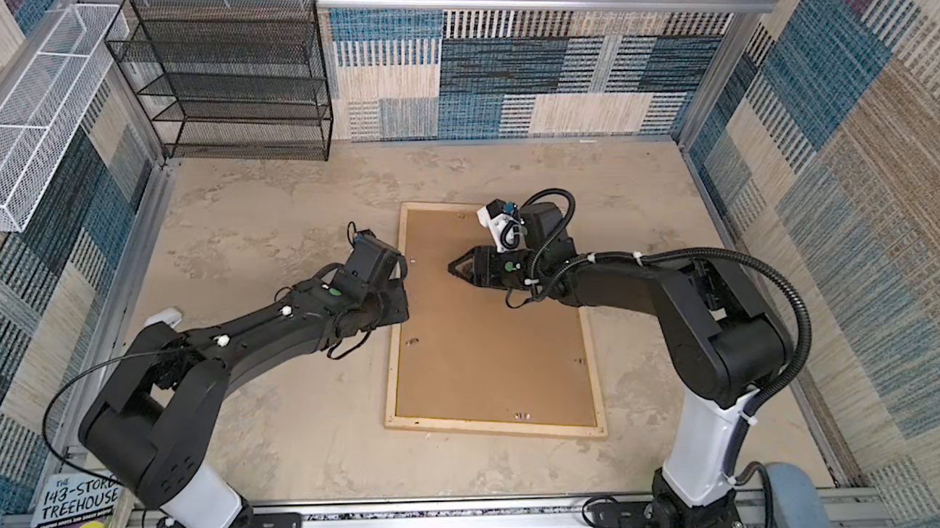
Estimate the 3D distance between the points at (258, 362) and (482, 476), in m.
0.442
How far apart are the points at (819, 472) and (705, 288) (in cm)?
48.0
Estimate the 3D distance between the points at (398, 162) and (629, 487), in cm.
73.0
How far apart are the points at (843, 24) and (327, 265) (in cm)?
83.9
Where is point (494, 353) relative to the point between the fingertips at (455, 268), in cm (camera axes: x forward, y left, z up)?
-6.9, -5.8, -13.0
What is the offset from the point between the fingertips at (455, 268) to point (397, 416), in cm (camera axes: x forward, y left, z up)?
-13.2, 10.1, -21.0
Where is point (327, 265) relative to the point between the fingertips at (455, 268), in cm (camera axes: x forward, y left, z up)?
-24.3, 19.4, 3.5
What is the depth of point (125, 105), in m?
1.122
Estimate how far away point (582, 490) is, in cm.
79.4
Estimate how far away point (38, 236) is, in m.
0.861
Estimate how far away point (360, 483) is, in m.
0.803
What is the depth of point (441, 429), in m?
0.841
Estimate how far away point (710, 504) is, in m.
0.647
